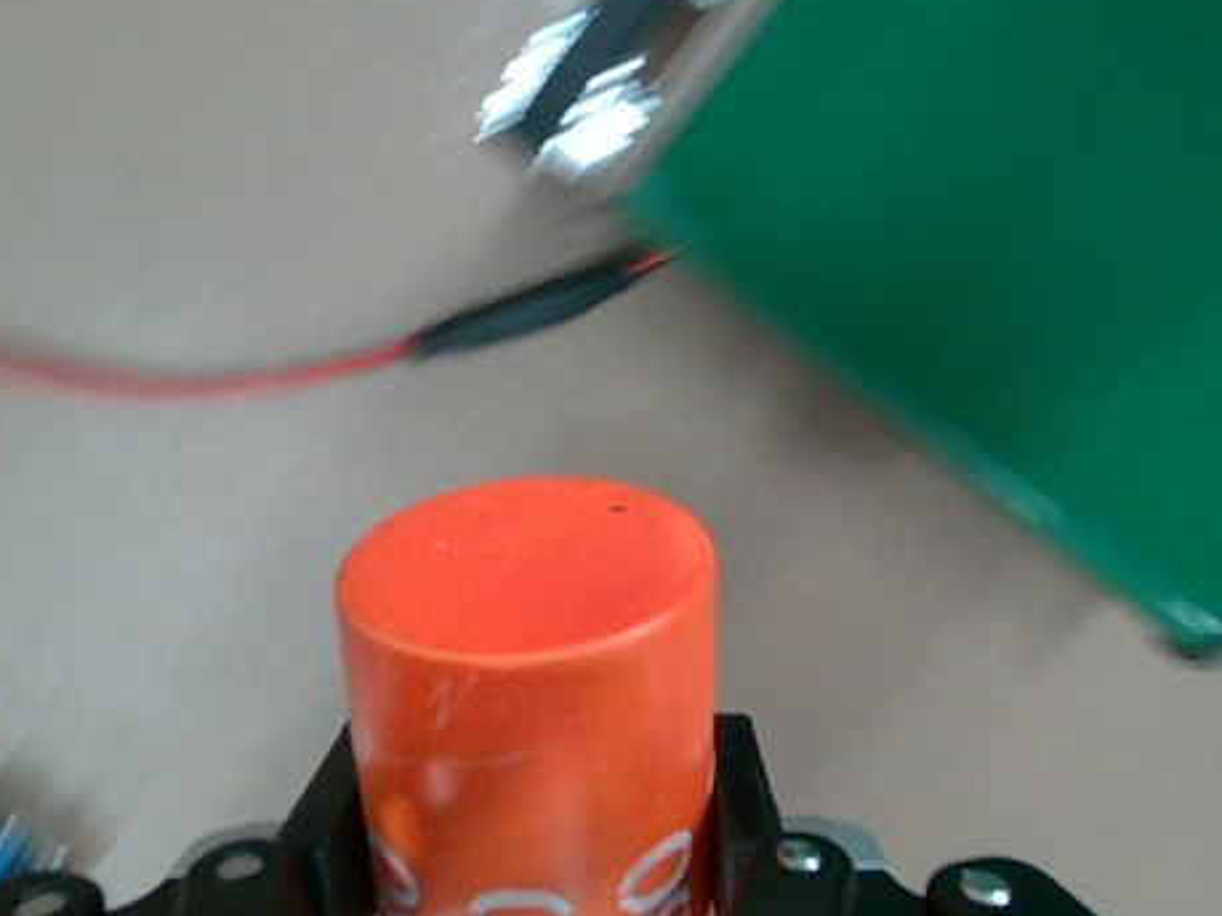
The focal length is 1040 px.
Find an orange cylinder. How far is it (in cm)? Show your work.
Position in the image: (528, 619)
Edge pixels: (355, 741), (712, 741)
Size in pixels = 712 - 355 = 357 px
Actual size ≈ 4.4 cm
Distance from the camera = focal length · actual size / size in pixels = 1040 · 4.4 / 357 = 12.8 cm
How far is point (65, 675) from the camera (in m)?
0.291
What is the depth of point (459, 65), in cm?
24.1
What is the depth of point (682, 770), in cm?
12.5
